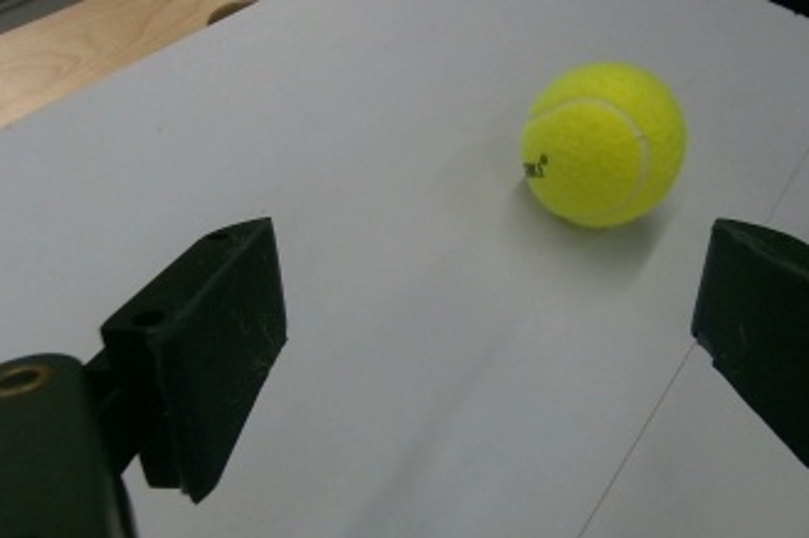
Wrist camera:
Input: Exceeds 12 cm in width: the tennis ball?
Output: no
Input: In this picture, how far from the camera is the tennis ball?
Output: Measured from the camera, the tennis ball is 19.6 cm away.
